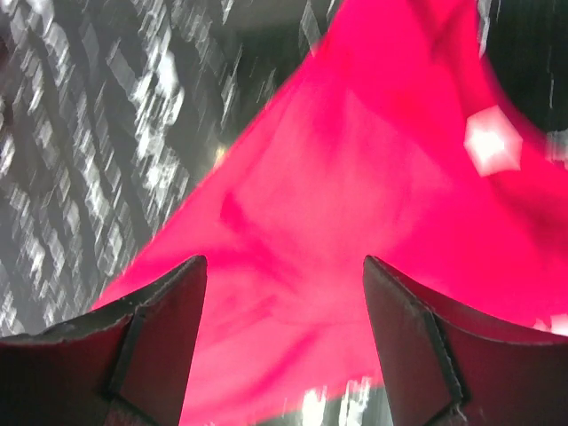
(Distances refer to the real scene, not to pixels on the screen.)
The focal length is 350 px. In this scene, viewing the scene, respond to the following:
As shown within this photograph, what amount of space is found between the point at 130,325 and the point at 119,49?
320mm

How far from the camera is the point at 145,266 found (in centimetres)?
40.3

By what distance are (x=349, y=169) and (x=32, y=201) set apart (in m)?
0.44

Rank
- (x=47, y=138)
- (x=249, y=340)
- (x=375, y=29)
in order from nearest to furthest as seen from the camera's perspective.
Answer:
(x=375, y=29) → (x=249, y=340) → (x=47, y=138)

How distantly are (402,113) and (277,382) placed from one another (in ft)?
1.00

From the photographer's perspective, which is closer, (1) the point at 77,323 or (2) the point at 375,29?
(1) the point at 77,323

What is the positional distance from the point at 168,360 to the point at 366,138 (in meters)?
0.20

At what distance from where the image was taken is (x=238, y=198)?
1.030ft

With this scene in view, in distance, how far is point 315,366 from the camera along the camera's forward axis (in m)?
0.35

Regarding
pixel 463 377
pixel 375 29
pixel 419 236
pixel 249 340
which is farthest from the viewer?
pixel 249 340

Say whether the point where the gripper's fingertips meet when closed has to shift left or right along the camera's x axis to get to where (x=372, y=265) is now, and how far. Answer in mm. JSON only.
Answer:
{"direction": "right", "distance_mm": 35}

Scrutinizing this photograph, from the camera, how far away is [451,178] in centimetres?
23.4

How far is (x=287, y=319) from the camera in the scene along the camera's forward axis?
34.0 centimetres

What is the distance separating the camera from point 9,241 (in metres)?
0.53

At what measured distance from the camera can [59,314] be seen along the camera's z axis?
53.8cm

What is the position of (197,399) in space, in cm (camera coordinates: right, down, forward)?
(-11.7, 23.8, 44.8)

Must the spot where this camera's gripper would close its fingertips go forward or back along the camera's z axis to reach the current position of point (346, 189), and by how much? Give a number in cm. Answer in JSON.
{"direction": "forward", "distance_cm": 11.9}

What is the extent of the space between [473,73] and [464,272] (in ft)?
0.45

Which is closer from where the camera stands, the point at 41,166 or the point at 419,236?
the point at 419,236

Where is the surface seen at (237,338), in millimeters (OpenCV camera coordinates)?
(-55, 133, 379)

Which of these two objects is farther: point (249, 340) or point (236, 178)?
point (249, 340)

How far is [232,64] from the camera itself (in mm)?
276

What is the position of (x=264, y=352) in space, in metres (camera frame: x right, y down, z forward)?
(-0.024, 0.145, 0.369)

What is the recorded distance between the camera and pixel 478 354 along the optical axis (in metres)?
0.06

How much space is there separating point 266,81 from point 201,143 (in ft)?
0.28

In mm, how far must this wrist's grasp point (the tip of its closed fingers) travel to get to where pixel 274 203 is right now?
152

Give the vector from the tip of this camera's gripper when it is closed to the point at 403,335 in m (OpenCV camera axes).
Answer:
(0.035, 0.015, -0.051)
